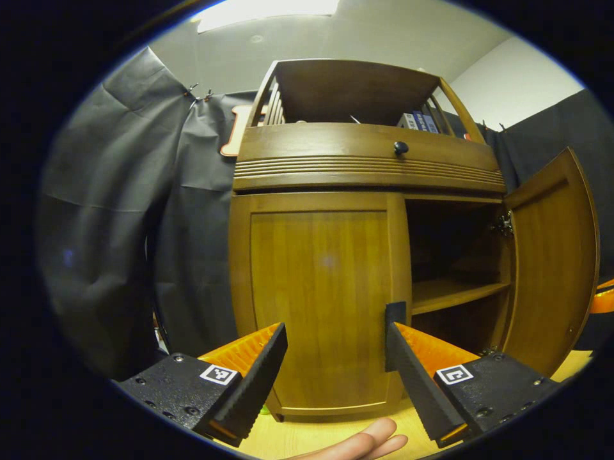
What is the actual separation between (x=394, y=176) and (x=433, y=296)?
10.56 inches

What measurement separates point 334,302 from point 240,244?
15.8cm

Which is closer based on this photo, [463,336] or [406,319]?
[406,319]

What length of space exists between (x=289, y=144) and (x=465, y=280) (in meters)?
0.541

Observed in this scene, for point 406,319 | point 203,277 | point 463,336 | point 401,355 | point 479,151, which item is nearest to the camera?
point 401,355

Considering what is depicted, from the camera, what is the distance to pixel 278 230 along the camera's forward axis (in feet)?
0.911

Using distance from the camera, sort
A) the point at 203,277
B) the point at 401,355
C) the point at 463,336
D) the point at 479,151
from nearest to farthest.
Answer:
the point at 401,355 < the point at 479,151 < the point at 463,336 < the point at 203,277

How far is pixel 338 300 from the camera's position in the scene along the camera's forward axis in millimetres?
265

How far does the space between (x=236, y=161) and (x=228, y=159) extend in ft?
1.613

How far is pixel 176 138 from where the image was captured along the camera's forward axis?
582 millimetres

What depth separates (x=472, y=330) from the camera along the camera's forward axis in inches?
13.91

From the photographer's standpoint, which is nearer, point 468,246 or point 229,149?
point 468,246

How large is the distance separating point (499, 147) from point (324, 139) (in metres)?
1.194

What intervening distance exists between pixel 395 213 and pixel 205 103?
3.408 feet

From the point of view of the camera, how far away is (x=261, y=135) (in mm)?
317

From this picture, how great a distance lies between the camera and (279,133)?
316 mm

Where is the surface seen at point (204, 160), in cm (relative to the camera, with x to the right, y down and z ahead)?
(-40.5, -30.2, 67.8)

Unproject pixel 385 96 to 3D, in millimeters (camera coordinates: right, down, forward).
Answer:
(255, -548, 545)

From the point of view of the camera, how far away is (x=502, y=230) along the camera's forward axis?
11.04 inches

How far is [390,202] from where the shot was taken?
28.1 centimetres

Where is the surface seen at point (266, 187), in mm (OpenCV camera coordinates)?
(-61, -70, 290)

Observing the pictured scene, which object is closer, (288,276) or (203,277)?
(288,276)

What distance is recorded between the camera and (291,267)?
0.888ft
